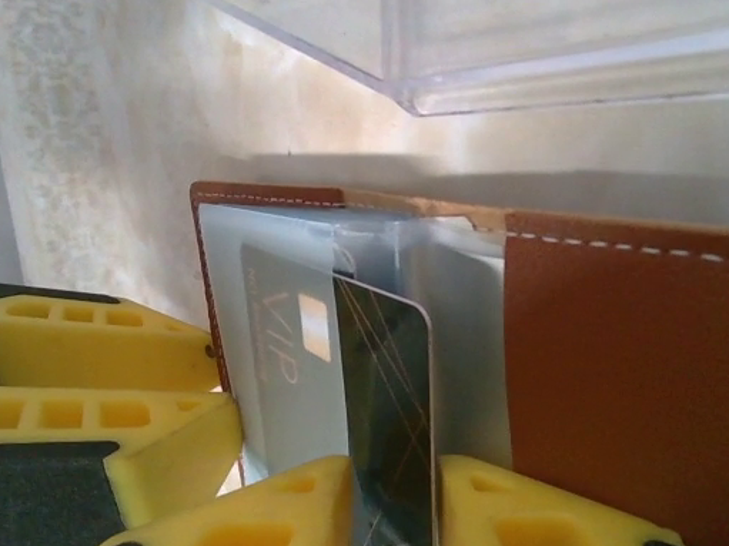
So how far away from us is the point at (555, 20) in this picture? Measured from the camera, the point at (555, 20) is 6.9 centimetres away.
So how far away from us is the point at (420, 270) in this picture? Measured from the camera, the point at (420, 270) is 8.9 centimetres away.
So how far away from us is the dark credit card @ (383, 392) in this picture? Measured from the camera, the dark credit card @ (383, 392) is 9.0 centimetres away.
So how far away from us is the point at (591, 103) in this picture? Measured from the camera, the point at (591, 103) is 6.7 centimetres away.
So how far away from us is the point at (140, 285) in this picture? Measured from the camera, the point at (140, 285) is 23.6 centimetres away.
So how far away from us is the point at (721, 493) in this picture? Measured from the camera, the point at (721, 493) is 5.8 centimetres away.
